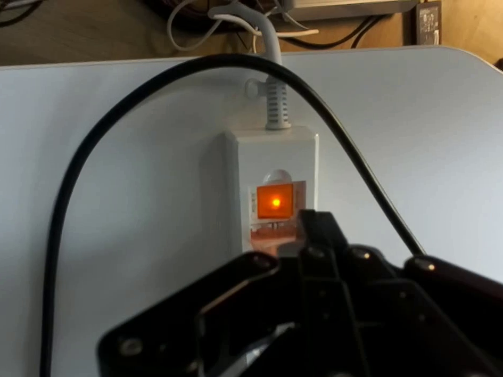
Question: With the orange switch in the right hand and the white power strip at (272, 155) in the left, each pinched across its width, which hand has the smaller gap between its fingers, right arm or left arm?
Answer: right arm

Question: Suppose the robot's fingers can barely span the orange switch. Would they span the white power strip?
Answer: no

